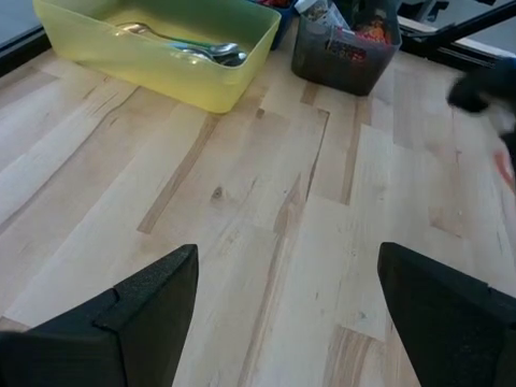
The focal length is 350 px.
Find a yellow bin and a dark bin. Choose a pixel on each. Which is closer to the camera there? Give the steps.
Yellow bin: pixel (134, 57), depth ≈ 38.7 cm
Dark bin: pixel (349, 71), depth ≈ 47.8 cm
Compare the depths: 38.7 < 47.8
Answer: yellow bin
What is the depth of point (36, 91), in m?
0.375
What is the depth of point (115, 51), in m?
0.389
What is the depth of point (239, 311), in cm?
26.3
